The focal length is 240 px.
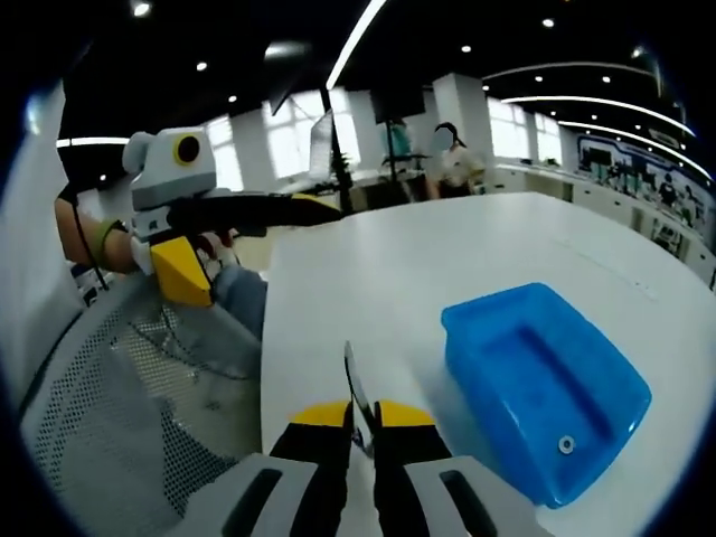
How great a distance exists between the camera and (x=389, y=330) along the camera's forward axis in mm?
246

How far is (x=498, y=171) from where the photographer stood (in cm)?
264.3

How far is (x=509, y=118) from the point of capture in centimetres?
338.1

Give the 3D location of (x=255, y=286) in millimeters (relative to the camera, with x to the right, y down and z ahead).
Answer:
(-390, 0, 815)

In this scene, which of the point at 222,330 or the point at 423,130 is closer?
the point at 222,330

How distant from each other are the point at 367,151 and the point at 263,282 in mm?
3735

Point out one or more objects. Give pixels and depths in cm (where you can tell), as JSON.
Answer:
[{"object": "container", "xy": [526, 370], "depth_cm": 16.2}, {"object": "tweezers", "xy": [352, 386]}]

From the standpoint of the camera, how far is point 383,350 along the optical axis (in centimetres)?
22.2

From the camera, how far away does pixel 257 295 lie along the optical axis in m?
0.802

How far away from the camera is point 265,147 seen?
3255 mm

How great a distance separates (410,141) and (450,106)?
7.951ft

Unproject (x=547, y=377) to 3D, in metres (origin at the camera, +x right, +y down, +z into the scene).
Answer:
(0.163, 0.079, 0.148)

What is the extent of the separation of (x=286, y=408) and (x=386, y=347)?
0.363 feet

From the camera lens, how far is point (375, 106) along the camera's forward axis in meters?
1.558

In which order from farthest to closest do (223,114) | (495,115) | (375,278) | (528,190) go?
(495,115), (223,114), (528,190), (375,278)

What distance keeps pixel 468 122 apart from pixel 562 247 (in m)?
3.682

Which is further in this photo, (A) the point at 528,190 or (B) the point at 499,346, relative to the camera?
(A) the point at 528,190

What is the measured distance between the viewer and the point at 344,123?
3.387m
